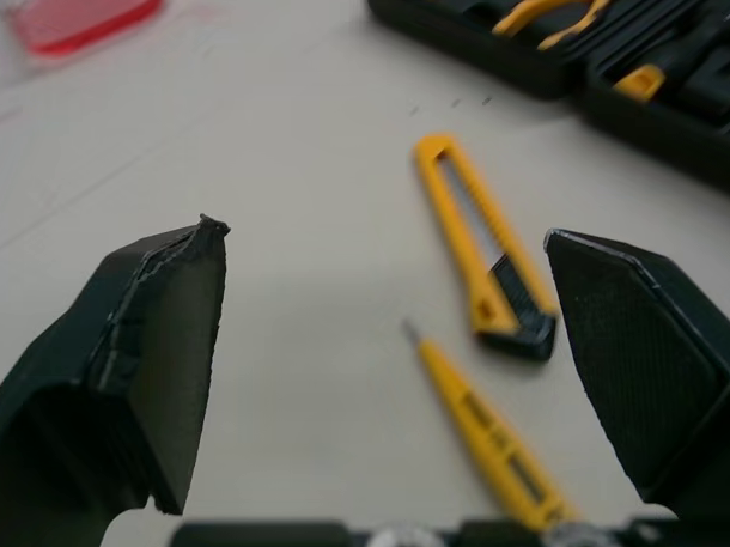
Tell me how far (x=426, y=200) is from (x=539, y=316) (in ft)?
0.326

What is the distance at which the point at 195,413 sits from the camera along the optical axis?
0.076m

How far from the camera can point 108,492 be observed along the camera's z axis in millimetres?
62

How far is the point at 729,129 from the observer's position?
0.230 m

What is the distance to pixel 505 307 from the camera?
209 mm

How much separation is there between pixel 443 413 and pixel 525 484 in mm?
40

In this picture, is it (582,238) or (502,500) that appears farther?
(502,500)

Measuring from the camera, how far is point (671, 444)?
2.47 inches

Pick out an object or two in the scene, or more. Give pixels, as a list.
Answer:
- knife [486, 251]

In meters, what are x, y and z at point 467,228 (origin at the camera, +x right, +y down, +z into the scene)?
(0.053, -0.024, 0.246)

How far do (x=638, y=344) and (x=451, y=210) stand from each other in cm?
18.8

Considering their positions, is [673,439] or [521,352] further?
[521,352]

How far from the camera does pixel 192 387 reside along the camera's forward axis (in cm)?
7.5

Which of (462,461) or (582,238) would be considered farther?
(462,461)

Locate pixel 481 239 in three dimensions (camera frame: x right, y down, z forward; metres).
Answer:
(0.060, -0.017, 0.240)

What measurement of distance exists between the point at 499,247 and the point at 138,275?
196 millimetres

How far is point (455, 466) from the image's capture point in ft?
0.570

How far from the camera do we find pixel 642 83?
25.8cm
